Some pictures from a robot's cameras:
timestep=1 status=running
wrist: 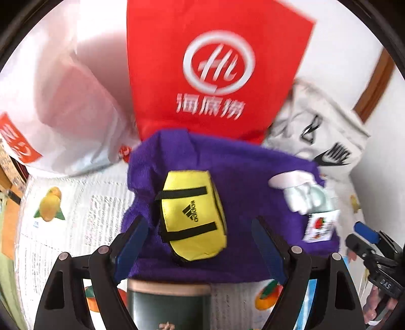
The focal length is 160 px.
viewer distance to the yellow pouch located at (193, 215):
181 mm
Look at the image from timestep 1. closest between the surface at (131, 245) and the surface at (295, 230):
the surface at (131, 245)
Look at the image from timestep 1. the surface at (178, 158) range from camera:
250 mm
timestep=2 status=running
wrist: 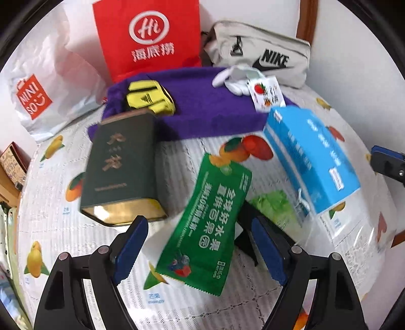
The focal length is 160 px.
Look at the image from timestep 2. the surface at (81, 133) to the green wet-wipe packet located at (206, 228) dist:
309 mm
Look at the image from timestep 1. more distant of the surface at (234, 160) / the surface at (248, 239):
the surface at (234, 160)
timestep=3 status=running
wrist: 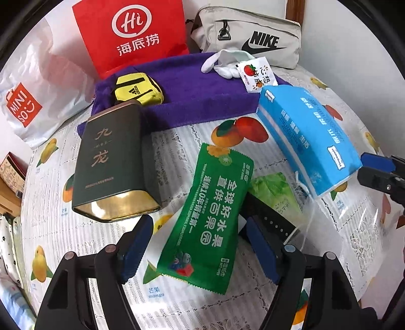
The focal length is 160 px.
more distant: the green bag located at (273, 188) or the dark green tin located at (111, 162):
the green bag
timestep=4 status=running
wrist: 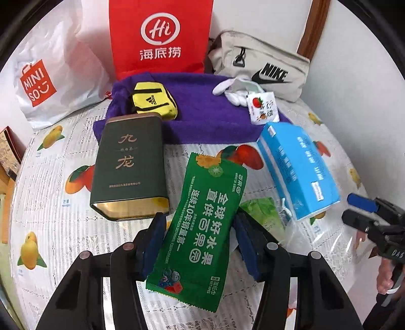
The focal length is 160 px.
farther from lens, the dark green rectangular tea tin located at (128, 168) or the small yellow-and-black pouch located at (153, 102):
the small yellow-and-black pouch
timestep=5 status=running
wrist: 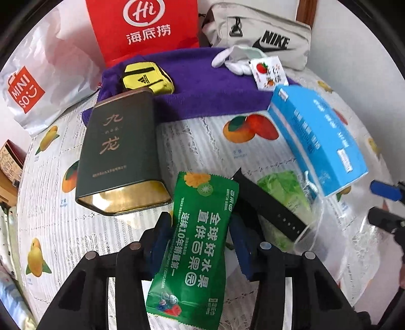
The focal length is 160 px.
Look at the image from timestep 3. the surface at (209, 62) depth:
260 mm
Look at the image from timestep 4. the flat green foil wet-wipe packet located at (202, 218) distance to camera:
113 mm
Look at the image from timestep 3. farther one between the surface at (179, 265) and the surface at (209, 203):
the surface at (209, 203)
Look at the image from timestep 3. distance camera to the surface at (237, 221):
118 mm
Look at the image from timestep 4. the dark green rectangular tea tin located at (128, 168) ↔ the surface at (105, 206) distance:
43 mm
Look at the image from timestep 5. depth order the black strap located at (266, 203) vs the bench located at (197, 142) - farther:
the bench
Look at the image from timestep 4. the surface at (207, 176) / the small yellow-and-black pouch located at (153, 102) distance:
202 mm
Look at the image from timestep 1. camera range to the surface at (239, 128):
248 mm
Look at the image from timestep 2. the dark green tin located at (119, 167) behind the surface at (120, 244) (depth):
49 mm
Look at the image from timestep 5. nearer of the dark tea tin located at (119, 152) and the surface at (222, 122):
the dark tea tin located at (119, 152)
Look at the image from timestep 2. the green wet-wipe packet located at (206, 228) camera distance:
122 mm
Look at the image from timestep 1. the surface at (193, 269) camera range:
141 mm
